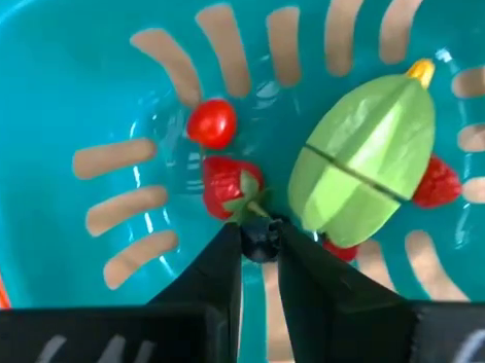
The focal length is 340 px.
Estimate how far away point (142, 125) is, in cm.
18.0
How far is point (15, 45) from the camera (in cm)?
9.6
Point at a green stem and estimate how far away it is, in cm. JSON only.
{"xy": [251, 208], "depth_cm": 16.4}
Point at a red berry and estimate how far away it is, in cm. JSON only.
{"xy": [226, 185], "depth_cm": 16.2}
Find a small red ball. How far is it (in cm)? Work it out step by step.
Pixel: (211, 121)
Edge pixels: (187, 124), (236, 124)
Apparent size = 236 - 187 = 49 px
Real size ≈ 2.3 cm
Distance = focal length · real size / apparent size = 340 · 2.3 / 49 = 16.0 cm
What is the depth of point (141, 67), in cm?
15.1
